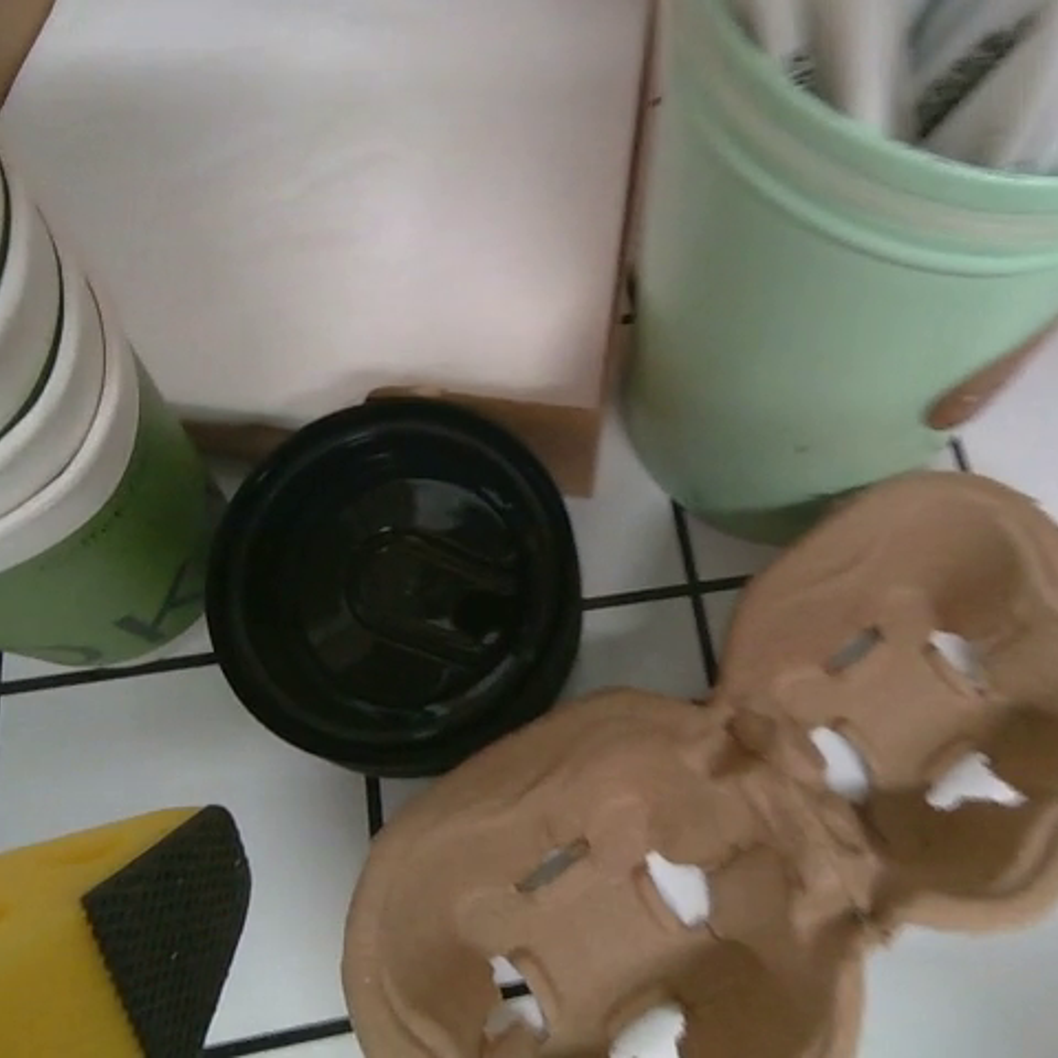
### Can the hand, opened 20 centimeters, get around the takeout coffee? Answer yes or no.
Yes

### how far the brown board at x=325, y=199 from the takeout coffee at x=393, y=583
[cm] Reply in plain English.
13.0 centimeters

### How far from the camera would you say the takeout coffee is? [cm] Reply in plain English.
About 23.2 centimeters.

